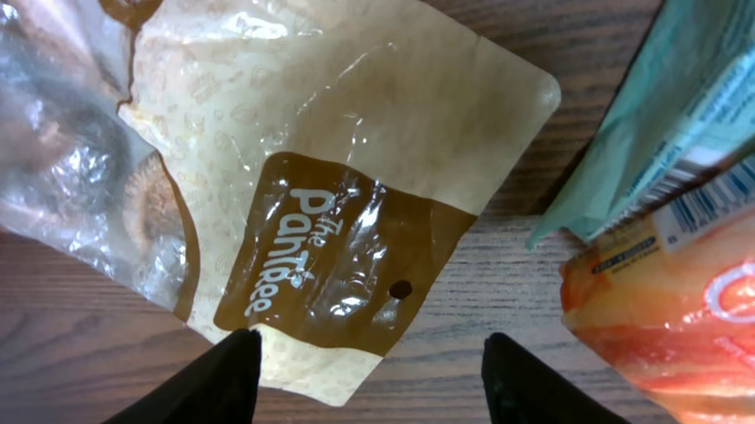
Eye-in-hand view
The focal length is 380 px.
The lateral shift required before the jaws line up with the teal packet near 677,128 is 62 mm to the right.
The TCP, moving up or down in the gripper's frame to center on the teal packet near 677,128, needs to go 54 mm up.
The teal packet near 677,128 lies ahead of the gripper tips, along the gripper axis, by 5 mm.
